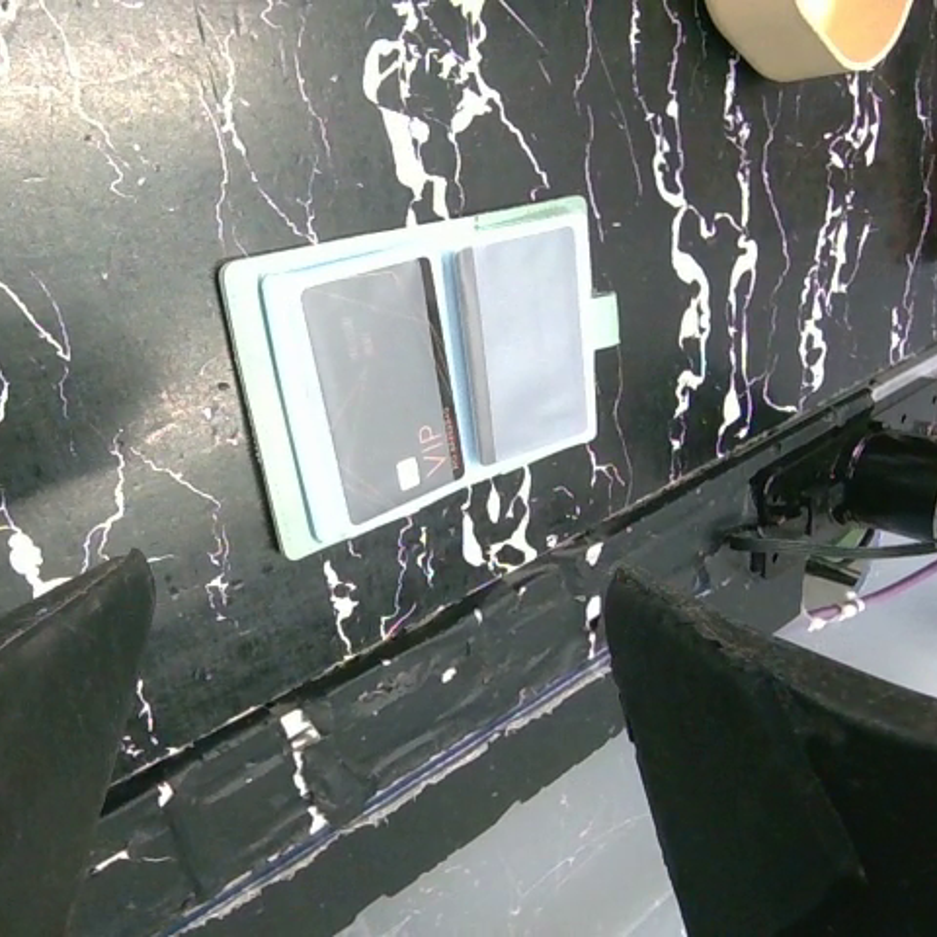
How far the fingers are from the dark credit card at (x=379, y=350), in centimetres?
13.3 cm.

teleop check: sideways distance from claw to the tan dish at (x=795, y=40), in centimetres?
Right 16.9 cm.

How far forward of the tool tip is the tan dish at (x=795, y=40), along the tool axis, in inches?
10.1 in.

